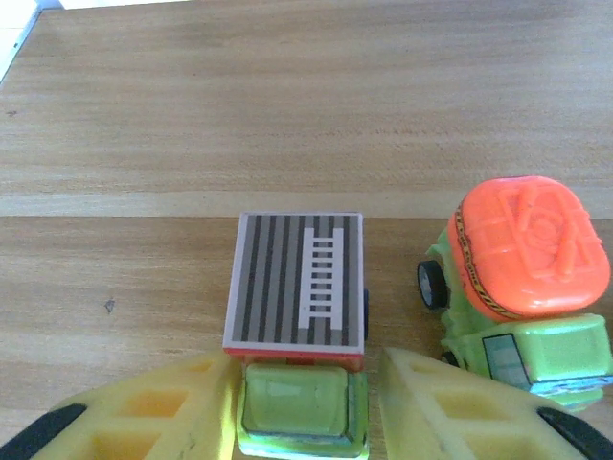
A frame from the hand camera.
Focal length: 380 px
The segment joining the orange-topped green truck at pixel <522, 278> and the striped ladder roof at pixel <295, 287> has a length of 4.3 cm.
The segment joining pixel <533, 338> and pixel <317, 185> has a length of 7.6 cm.
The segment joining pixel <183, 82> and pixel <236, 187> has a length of 5.8 cm.
